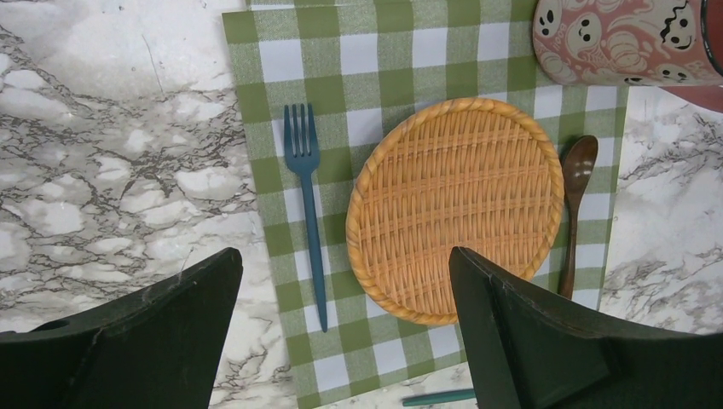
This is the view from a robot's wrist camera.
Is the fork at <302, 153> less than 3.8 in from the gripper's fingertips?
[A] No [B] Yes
A
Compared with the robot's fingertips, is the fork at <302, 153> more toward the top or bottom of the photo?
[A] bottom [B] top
B
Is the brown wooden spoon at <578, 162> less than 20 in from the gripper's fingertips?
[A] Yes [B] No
A
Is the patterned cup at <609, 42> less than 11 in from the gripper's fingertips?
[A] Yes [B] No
A
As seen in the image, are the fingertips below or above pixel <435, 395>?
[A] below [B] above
B
